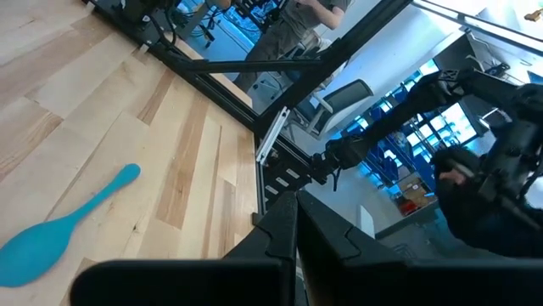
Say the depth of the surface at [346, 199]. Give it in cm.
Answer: Its depth is about 333.3 cm.
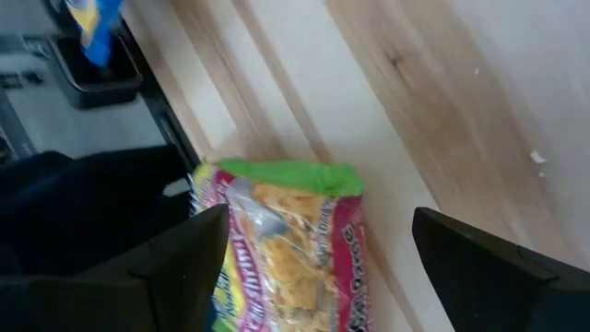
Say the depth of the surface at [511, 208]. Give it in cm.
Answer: Its depth is about 10.9 cm.
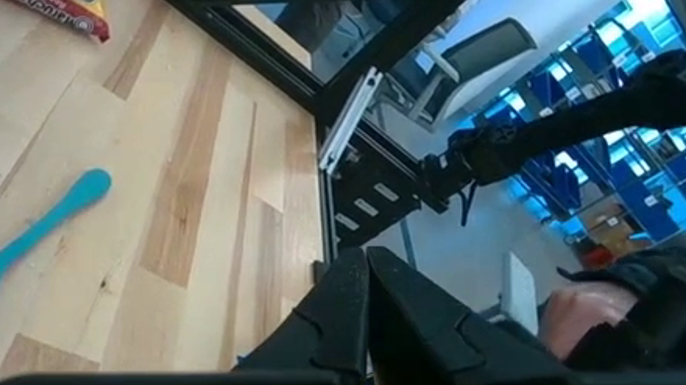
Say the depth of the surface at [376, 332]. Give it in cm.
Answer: Its depth is about 9.0 cm.
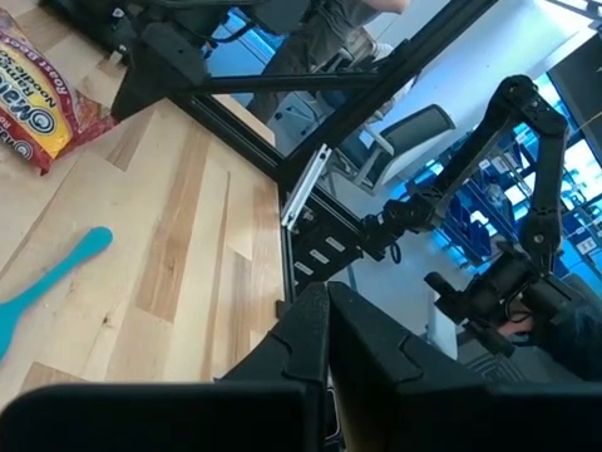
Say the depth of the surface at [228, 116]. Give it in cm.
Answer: Its depth is about 66.2 cm.
